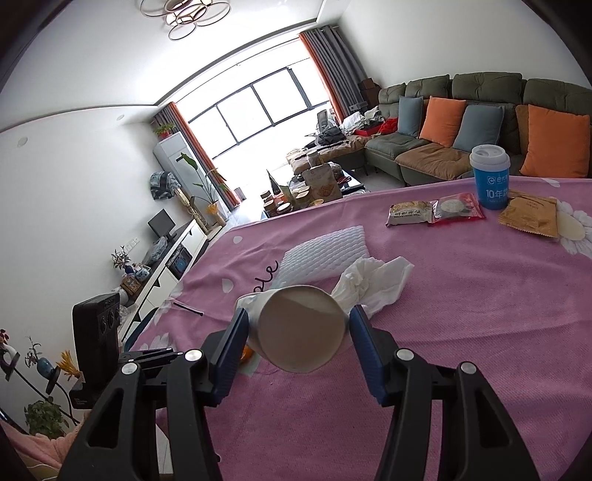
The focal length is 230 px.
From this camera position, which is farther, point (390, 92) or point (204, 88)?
point (204, 88)

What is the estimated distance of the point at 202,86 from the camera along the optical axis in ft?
9.315

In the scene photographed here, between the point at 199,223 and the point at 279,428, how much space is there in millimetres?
3293

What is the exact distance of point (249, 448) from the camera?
0.447ft

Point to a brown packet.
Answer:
(529,217)

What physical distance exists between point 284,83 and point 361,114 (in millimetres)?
2477

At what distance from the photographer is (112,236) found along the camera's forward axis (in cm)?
178.4

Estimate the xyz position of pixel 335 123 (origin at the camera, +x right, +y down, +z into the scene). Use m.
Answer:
(0.591, -2.132, 3.168)

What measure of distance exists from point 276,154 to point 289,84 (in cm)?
165.9

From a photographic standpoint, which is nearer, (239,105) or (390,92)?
(390,92)

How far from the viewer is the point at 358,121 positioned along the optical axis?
242.2 cm

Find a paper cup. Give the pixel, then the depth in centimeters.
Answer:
(300, 329), 11.1 centimeters

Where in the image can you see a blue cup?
(490, 178)

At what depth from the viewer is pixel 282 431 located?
142 millimetres

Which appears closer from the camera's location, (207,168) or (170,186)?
(170,186)

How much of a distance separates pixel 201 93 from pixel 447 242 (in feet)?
15.191

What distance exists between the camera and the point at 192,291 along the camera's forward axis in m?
0.395

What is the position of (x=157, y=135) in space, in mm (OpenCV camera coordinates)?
(-2463, -2101, 2974)

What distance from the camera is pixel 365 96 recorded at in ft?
8.853

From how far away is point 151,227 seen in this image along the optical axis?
7.702ft
